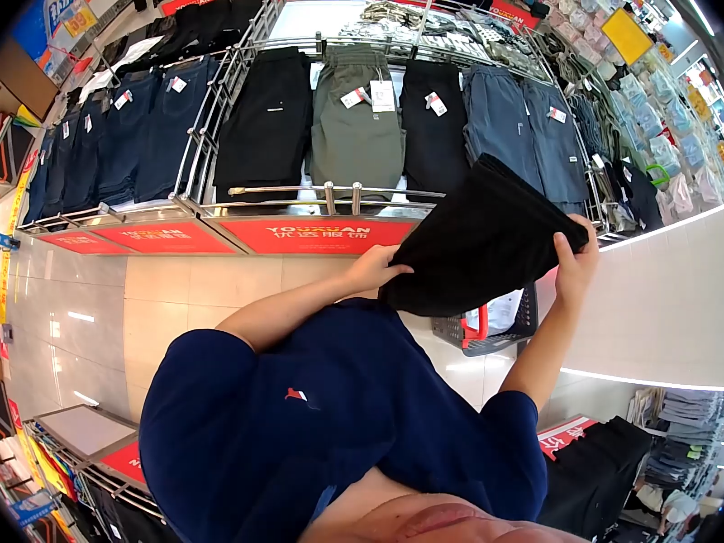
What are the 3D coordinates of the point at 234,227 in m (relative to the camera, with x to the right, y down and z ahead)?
(-0.482, -0.165, 0.964)

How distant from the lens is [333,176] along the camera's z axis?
751mm

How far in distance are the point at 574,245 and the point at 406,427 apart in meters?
0.302

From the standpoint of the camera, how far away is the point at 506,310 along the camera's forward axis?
1095 millimetres

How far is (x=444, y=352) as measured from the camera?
1588mm

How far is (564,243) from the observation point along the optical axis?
0.942ft

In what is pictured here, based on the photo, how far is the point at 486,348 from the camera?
1001mm

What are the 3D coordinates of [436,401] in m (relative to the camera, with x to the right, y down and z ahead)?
(0.095, 0.166, 0.321)

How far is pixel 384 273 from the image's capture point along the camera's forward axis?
50.6 centimetres

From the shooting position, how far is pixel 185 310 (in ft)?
4.509

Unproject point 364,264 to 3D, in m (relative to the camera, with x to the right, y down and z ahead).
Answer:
(0.005, -0.013, 0.491)

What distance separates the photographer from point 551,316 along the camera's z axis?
0.349 metres

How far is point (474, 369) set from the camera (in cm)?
150.5
